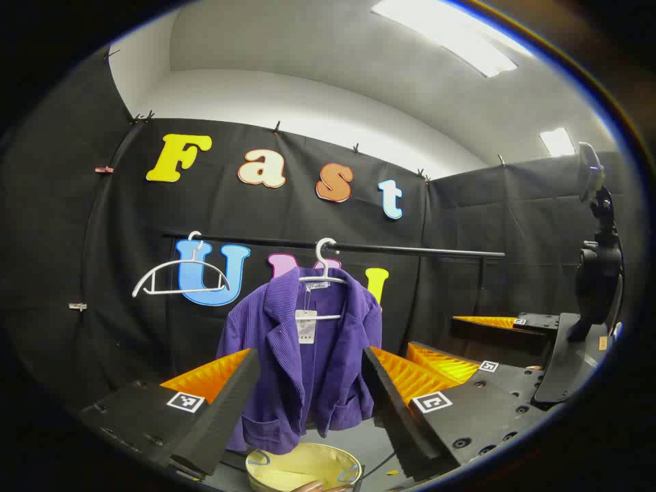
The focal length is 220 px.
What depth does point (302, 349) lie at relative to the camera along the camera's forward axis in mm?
442

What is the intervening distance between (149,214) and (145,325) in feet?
1.826

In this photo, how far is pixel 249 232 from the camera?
888mm

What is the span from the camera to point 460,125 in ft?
5.720

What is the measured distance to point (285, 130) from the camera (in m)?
1.050

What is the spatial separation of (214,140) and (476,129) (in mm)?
2506

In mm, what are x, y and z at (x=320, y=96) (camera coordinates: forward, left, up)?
(1584, 38, 1580)

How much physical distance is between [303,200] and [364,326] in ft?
2.398

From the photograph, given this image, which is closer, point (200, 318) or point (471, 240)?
point (200, 318)

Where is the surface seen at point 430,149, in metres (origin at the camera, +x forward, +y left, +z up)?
(1.885, -1.078, 1.118)

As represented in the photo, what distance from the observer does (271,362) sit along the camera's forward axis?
0.345m

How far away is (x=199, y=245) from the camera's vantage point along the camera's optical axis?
55.9cm

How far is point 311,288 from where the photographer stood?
457 millimetres

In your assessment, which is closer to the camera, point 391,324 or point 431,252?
point 431,252

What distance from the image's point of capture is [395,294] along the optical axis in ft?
3.798

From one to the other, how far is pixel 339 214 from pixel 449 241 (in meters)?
0.574

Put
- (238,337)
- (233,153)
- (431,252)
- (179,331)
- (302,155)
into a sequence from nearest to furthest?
(238,337) → (431,252) → (179,331) → (233,153) → (302,155)
